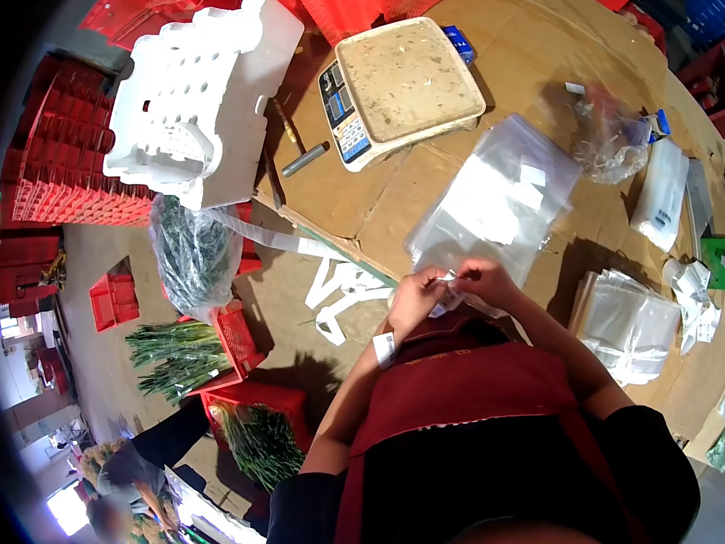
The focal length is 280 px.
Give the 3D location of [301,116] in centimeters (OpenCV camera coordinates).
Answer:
(-15.1, -34.5, 56.4)

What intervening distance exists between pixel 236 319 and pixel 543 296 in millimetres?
1497

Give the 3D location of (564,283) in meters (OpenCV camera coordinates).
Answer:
(0.407, 0.023, 0.470)

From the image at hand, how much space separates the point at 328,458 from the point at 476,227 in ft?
1.442

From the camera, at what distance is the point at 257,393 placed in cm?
147.3

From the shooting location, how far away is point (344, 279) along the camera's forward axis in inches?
57.65

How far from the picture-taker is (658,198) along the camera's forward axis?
0.364 metres

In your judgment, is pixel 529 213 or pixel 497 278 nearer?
pixel 497 278

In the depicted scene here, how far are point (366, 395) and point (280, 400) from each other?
130.4 centimetres

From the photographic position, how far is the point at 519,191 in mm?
432

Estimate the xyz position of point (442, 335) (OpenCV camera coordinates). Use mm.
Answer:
(135, 110, 463)

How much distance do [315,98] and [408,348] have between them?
1.851 feet

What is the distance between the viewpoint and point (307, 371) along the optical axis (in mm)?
1547

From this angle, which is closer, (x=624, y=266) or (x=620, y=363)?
(x=620, y=363)

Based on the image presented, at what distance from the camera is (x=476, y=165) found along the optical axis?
0.445m

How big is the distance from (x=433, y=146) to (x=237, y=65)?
406mm

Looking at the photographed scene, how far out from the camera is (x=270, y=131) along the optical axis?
1.829 feet

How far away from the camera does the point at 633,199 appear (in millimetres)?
417

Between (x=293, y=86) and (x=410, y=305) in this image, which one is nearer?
(x=410, y=305)

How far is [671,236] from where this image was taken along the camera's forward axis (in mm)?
352

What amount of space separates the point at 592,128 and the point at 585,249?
28.3 cm
